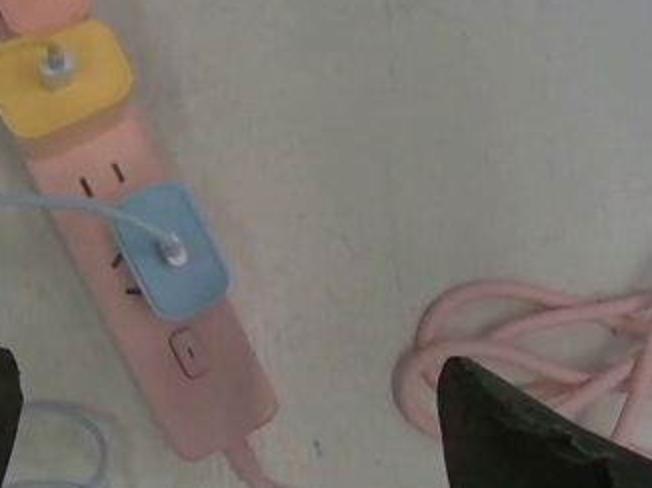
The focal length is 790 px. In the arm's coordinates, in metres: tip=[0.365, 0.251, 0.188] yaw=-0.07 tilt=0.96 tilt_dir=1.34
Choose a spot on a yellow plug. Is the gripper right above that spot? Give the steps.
Yellow plug: pixel (61, 91)
Where the gripper would land: (157, 352)
Offset right in the image ≈ -0.035 m
Offset up in the image ≈ 0.083 m
Image right, in the arm's axes = (cos(yaw), sin(yaw)) = (cos(-0.07), sin(-0.07)) = (0.998, -0.070)
Image up, in the arm's axes = (-sin(yaw), cos(yaw)) = (0.070, 0.998)
Move = offset right · image right + offset up · image up = -0.035 · (0.998, -0.070) + 0.083 · (0.070, 0.998) = (-0.029, 0.085) m
New position = tip + move = (0.365, 0.251) + (-0.029, 0.085) = (0.336, 0.336) m
Distance to move = √((-0.029)² + 0.085²) = 0.090 m
Lined up (within 0.02 m)? 0.090 ≥ 0.02, so no
